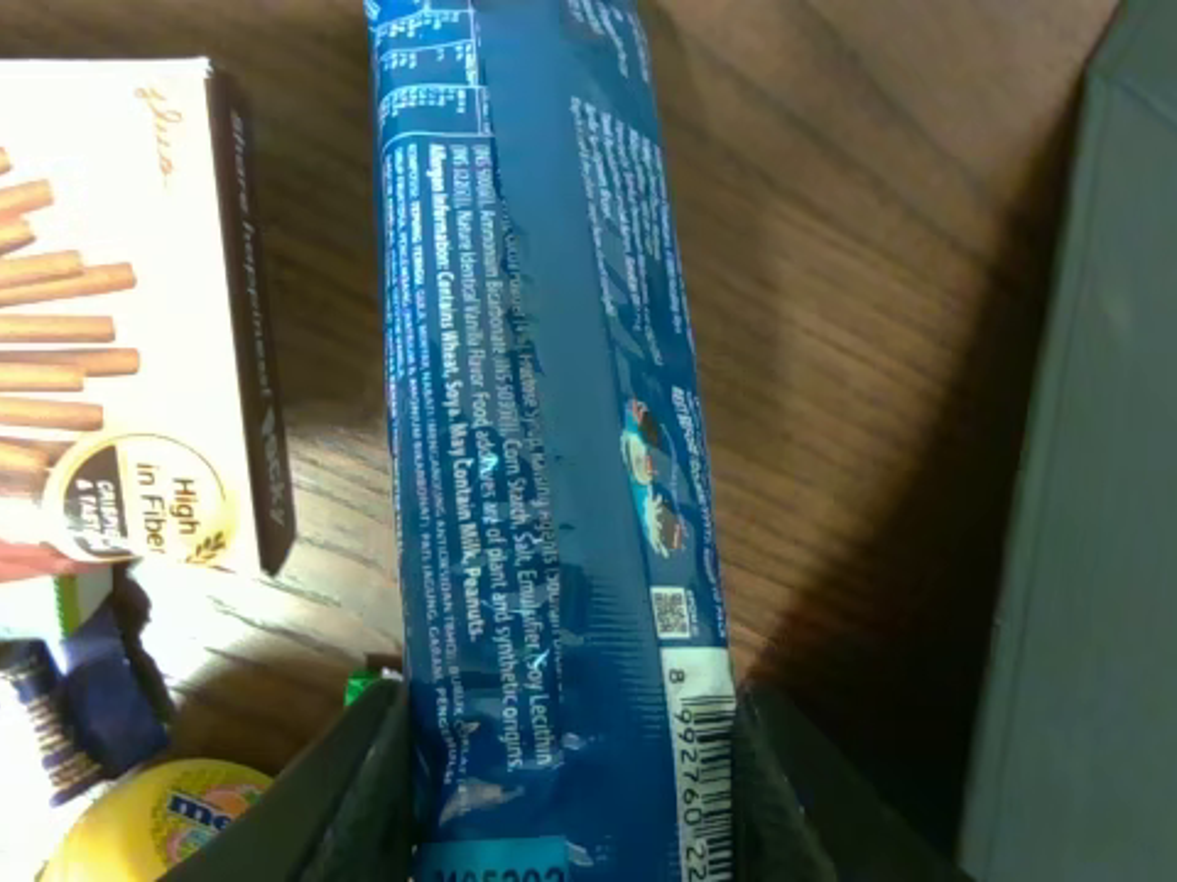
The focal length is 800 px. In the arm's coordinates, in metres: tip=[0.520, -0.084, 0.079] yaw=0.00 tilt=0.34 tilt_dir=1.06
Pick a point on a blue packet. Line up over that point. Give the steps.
Blue packet: at (562, 596)
Spot straight below the gripper: (556, 723)
Offset right in the picture ≈ -0.001 m
Offset up in the picture ≈ 0.019 m
Picture right, in the arm's axes = (cos(yaw), sin(yaw)) = (cos(0.00), sin(0.00)) = (1.000, 0.000)
Picture up, in the arm's axes = (-sin(yaw), cos(yaw)) = (0.000, 1.000)
Move = offset right * picture right + offset up * picture up = -0.001 * (1.000, 0.000) + 0.019 * (0.000, 1.000) = (-0.001, 0.019) m
Target = tip + move = (0.520, -0.084) + (-0.001, 0.019) = (0.519, -0.065) m
Distance to move = sqrt((-0.001)^2 + 0.019^2) = 0.019 m
Lined up before the move (within 0.02 m)? 0.019 < 0.02, so yes
